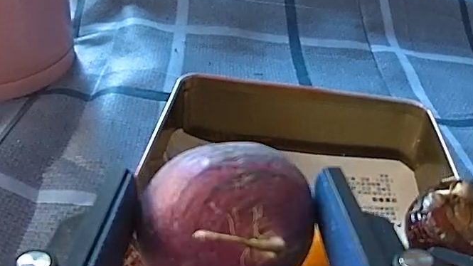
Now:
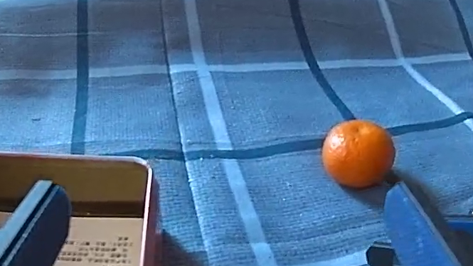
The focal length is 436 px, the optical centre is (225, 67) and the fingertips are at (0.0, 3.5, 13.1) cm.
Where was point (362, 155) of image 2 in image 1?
out of view
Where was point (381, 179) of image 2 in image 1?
out of view
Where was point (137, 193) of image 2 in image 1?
[401, 135]
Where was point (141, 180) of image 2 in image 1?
[411, 122]
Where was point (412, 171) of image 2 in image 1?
out of view
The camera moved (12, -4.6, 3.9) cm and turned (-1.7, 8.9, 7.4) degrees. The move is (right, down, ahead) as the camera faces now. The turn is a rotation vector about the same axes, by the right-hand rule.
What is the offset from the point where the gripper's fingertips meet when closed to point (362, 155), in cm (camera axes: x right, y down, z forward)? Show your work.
Match in image 1: out of view, so can't triangulate
Depth by eye ~ 25.6 cm
Right of the camera ~ 8.5 cm
Down from the camera ~ 5.4 cm
Offset = (right, down, depth) - fingertips = (8.5, 5.4, 25.6) - (0.0, 3.5, 13.1) = (8.5, 1.9, 12.5) cm
Between the fingers? no
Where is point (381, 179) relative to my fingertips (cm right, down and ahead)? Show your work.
Match in image 1: out of view, so can't triangulate
Depth by eye ~ 26.5 cm
Right of the camera ~ 10.2 cm
Down from the camera ~ 7.3 cm
Offset = (right, down, depth) - fingertips = (10.2, 7.3, 26.5) - (0.0, 3.5, 13.1) = (10.2, 3.8, 13.4) cm
Between the fingers? no
